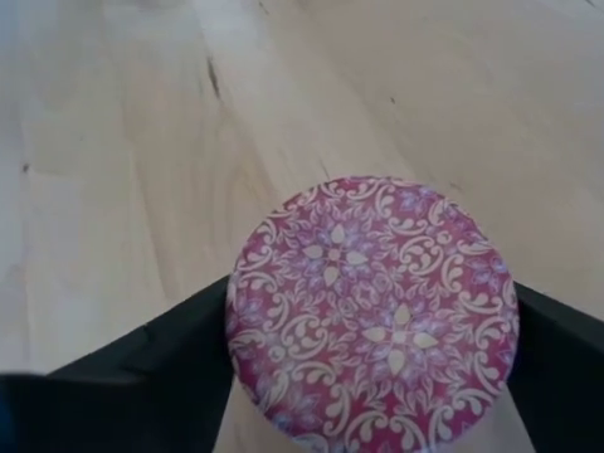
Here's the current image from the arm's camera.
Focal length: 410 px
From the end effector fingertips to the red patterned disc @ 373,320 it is 0.028 m.
